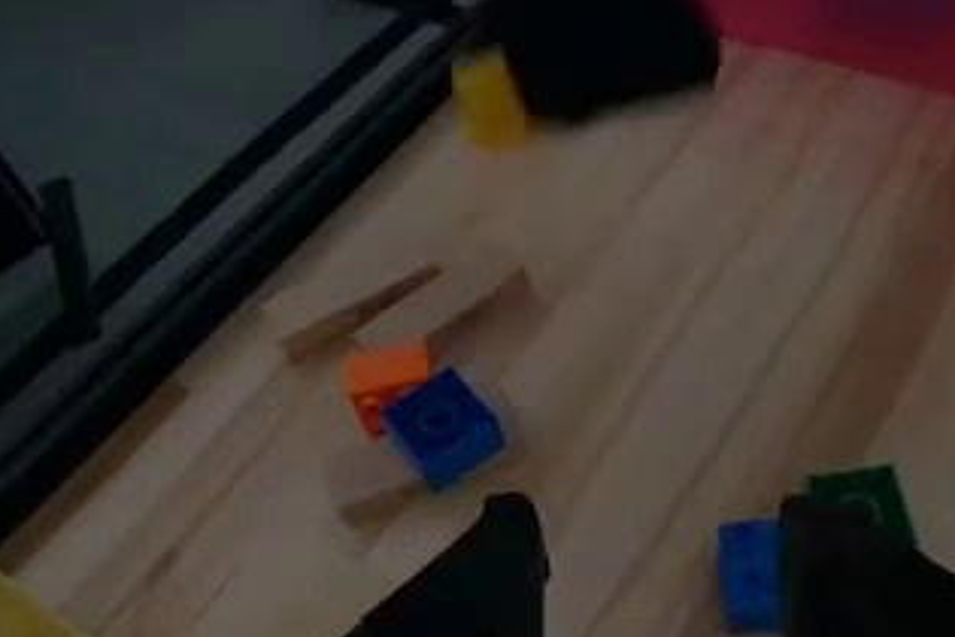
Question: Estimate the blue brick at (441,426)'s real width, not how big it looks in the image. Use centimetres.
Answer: 3.3 centimeters

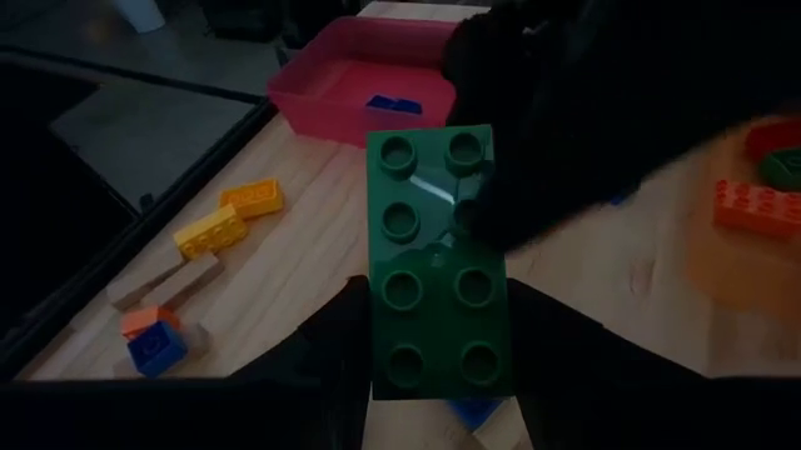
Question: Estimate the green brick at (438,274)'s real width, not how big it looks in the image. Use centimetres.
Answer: 3.2 centimeters

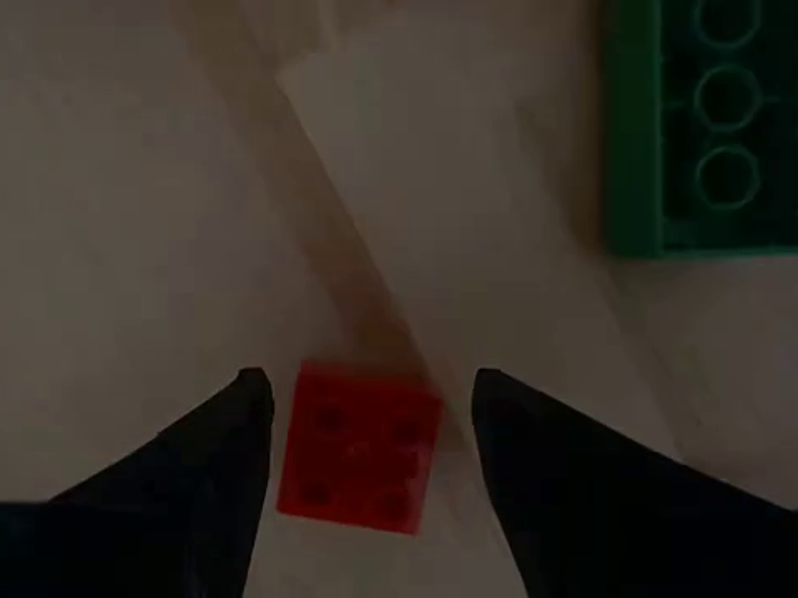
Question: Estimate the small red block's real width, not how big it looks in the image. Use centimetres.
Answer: 3.1 centimeters

